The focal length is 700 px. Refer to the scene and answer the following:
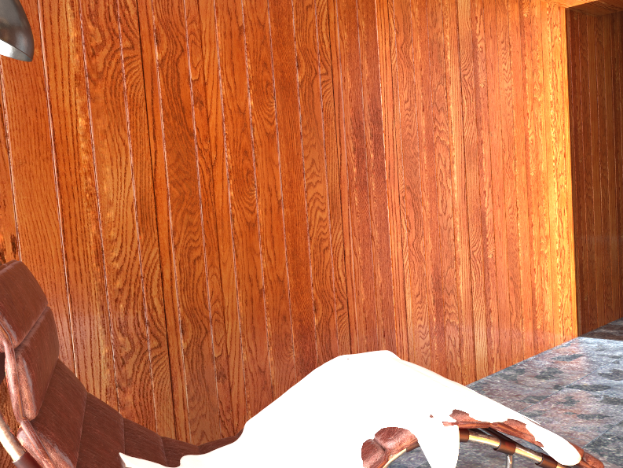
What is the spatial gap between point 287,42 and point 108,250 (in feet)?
3.39

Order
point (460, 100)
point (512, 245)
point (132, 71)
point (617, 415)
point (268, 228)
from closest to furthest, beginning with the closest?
point (132, 71) < point (268, 228) < point (617, 415) < point (460, 100) < point (512, 245)

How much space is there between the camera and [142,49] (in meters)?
2.13

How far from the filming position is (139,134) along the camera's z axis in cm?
212

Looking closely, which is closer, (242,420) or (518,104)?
(242,420)

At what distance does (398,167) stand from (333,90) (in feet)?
1.58

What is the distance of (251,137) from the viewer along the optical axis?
2.43 meters

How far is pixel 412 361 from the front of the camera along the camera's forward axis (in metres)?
3.05

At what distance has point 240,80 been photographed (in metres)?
2.40

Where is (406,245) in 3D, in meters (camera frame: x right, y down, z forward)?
(0.41, 0.05, 3.03)

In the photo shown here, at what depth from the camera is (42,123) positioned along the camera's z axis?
1.92 metres

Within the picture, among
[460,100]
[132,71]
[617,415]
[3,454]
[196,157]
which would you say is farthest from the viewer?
[460,100]

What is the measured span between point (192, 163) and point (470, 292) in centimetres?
169

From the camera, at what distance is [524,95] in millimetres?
3747

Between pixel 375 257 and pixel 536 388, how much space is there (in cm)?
106

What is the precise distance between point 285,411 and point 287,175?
43.1 inches

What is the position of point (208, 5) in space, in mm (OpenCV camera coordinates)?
(-336, -746, 2306)

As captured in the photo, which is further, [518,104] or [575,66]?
[575,66]

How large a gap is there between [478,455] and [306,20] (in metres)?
1.71

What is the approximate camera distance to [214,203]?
2.31 m

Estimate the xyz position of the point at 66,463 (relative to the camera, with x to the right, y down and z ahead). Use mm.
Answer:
(-388, 363, 1100)

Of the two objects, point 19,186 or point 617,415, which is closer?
point 19,186

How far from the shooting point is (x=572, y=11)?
4.15m
